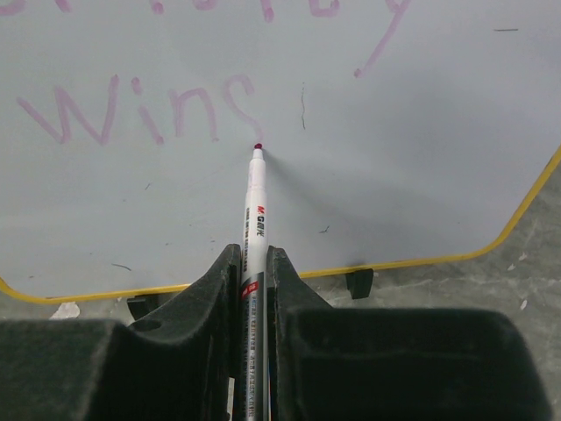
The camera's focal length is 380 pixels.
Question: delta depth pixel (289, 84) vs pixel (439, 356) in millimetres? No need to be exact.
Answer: ~135 mm

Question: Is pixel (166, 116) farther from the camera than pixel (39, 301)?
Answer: no

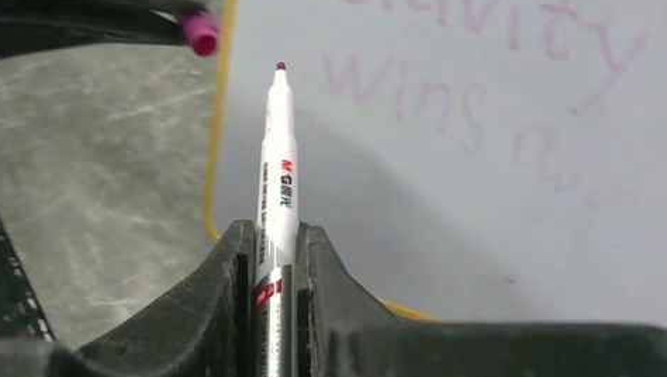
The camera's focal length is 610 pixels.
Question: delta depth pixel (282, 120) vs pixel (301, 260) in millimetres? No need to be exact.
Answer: ~34 mm

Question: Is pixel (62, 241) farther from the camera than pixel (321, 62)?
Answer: yes

